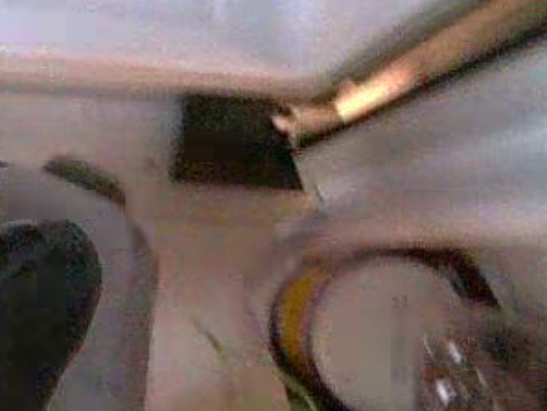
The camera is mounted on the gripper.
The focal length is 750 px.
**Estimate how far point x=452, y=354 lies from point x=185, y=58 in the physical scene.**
264mm

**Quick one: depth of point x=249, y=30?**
515mm

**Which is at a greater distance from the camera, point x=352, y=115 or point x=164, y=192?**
Point x=164, y=192

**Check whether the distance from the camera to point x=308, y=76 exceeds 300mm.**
Yes

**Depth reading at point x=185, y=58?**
491mm

